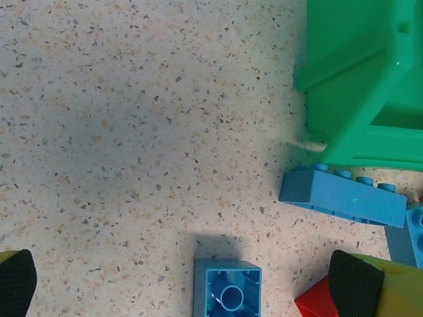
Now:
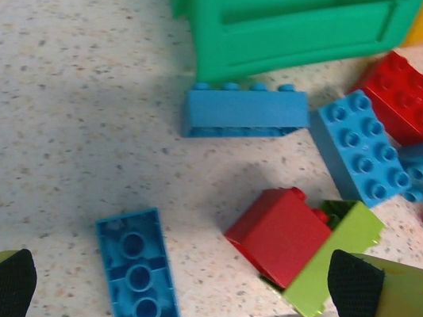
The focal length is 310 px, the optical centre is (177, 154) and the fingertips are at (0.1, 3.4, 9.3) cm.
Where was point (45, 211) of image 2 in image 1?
[145, 239]
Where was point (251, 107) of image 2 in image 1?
[358, 198]
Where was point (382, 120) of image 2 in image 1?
out of view
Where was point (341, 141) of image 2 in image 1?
[418, 244]
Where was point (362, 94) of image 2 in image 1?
out of view
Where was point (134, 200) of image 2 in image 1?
[226, 249]
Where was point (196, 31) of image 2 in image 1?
[346, 124]
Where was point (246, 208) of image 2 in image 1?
[318, 281]
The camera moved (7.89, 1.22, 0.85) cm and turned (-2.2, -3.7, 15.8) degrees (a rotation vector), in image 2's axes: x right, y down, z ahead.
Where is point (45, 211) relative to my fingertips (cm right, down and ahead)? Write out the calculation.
Same point in image 1: (145, 239)
Lens distortion: small
Without the rotation = (145, 239) rotated by (2.2, 3.7, -15.8) degrees = (187, 229)
Shift in x = 187 - 45 = 142 px
Pixels from centre = 187 - 177 = 10 px
Depth = (focal length * move right - pixels from centre * move ahead) / shift = (310 * 7.89 - 10 * 0.85) / 142 = (2445.9 - 8.5) / 142 = 2437.4 / 142 = 17.2 cm
Right of the camera = (x - centre x) * depth / focal length = (45 - 177) * 17.2 / 310 = -7.3 cm
Down from the camera = (y - centre y) * depth / focal length = (211 - 154) * 17.2 / 310 = 3.2 cm
From the fingertips = (right, down, depth) - fingertips = (-7.3, 3.2, 17.2) - (0.1, 3.4, 9.3) = (-7.4, -0.2, 7.9) cm
Would closing now pinch that exact spot? no
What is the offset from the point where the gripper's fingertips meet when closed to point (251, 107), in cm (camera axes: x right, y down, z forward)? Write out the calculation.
Same point in image 1: (358, 198)
Lens distortion: small
Without the rotation = (358, 198) rotated by (2.2, 3.7, -15.8) degrees = (389, 132)
Shift in x = 389 - 251 = 138 px
Pixels from centre = 389 - 177 = 212 px
Depth = (focal length * move right - pixels from centre * move ahead) / shift = (310 * 7.89 - 212 * 0.85) / 138 = (2445.9 - 180.2) / 138 = 2265.7 / 138 = 16.4 cm
Right of the camera = (x - centre x) * depth / focal length = (251 - 177) * 16.4 / 310 = 3.9 cm
Down from the camera = (y - centre y) * depth / focal length = (107 - 154) * 16.4 / 310 = -2.5 cm
From the fingertips = (right, down, depth) - fingertips = (3.9, -2.5, 16.4) - (0.1, 3.4, 9.3) = (3.8, -5.9, 7.1) cm
Would closing now pinch that exact spot? no
